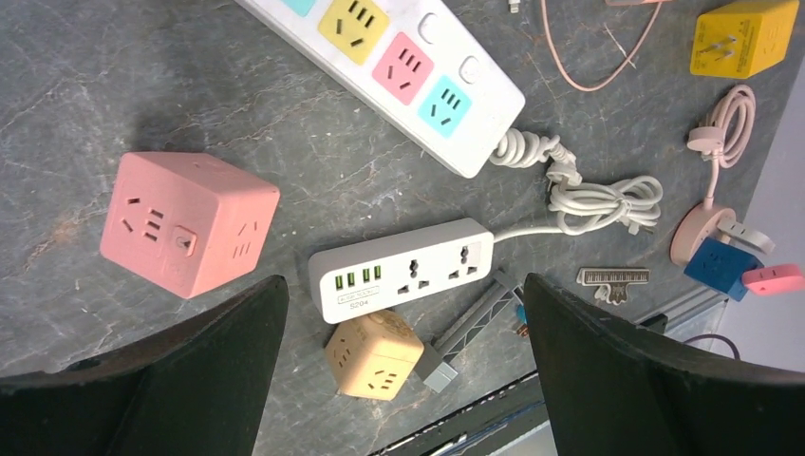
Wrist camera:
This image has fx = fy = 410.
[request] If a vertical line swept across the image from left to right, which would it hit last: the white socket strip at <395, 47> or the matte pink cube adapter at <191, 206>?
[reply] The white socket strip
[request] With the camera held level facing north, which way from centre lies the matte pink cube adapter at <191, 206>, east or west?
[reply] West
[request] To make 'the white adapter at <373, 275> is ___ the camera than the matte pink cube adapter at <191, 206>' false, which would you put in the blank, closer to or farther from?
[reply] Closer to
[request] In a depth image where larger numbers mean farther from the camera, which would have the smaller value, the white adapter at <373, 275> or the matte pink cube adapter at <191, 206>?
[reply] The matte pink cube adapter
